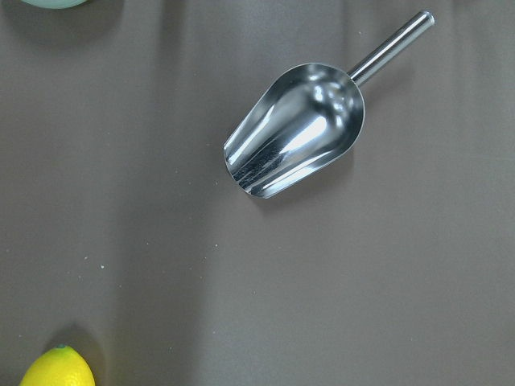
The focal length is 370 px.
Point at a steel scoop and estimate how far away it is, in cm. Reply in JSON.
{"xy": [294, 129], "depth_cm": 36.2}
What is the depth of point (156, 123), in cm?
39.0
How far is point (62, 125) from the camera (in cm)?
39.1
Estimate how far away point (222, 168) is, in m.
0.39
